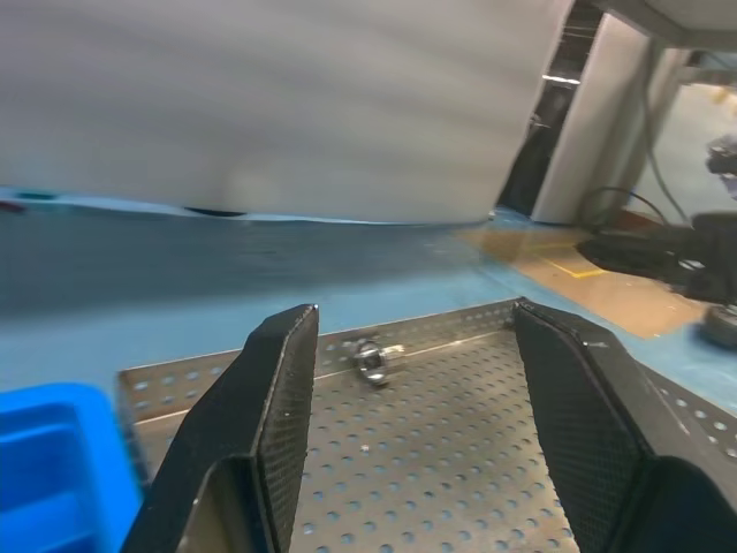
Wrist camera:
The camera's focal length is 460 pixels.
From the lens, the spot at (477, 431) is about thirty-three centimetres away.
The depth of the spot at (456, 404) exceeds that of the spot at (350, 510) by eleven centimetres.
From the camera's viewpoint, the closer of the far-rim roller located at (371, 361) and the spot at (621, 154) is the far-rim roller located at (371, 361).
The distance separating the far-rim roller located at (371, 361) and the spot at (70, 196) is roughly forty-four centimetres.
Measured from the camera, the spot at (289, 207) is sixty-seven centimetres away.
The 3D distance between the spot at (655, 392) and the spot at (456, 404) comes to thirty centimetres.
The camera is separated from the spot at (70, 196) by fifty-four centimetres.
